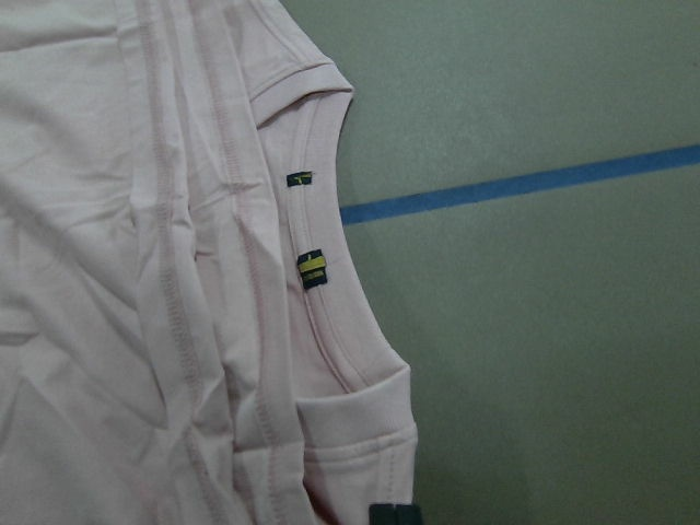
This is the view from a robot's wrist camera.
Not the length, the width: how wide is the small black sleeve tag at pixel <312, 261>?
1.2 centimeters

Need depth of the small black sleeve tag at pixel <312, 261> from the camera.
22.8 centimeters

